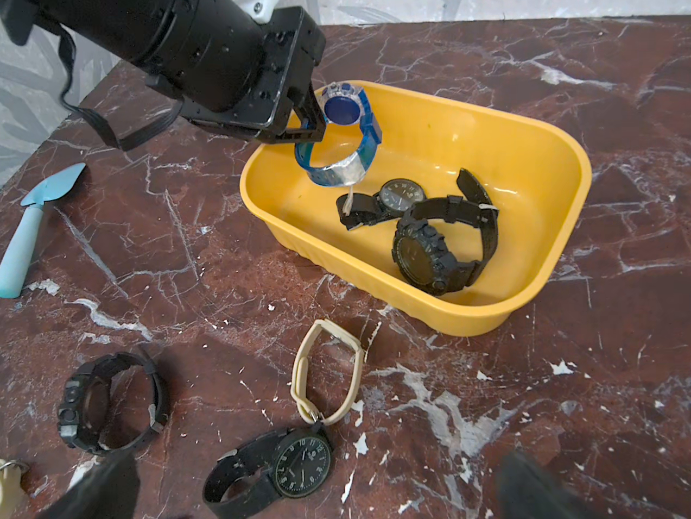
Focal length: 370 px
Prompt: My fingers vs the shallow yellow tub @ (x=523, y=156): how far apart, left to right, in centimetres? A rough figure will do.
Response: right by 16

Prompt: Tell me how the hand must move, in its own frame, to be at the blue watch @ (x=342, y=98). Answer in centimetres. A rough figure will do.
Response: right by 2 / up by 6 / forward by 25

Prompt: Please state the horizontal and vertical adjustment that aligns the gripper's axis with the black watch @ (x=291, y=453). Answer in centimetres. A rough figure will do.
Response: left by 2 / down by 12

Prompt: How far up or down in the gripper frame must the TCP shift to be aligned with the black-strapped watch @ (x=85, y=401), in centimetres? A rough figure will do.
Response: down by 12

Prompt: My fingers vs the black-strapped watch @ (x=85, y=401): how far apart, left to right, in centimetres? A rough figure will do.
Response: left by 17

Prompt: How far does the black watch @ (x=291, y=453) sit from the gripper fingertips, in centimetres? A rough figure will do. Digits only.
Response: 15

